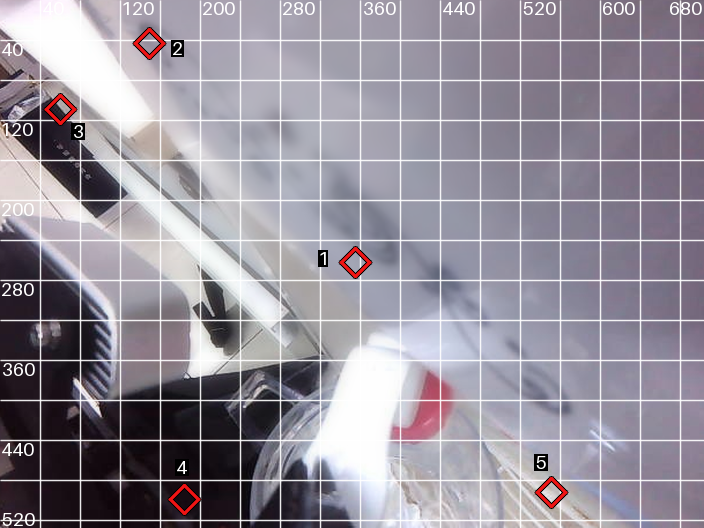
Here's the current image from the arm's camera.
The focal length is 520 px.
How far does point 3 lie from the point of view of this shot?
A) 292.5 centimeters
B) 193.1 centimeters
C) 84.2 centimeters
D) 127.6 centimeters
D
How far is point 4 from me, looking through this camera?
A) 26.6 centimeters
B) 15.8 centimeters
B
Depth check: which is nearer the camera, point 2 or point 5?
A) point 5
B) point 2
B
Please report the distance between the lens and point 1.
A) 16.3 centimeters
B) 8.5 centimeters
B
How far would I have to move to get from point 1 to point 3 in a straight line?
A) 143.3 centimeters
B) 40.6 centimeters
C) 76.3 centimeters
A
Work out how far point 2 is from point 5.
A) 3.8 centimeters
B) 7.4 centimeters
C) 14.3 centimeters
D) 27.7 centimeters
D
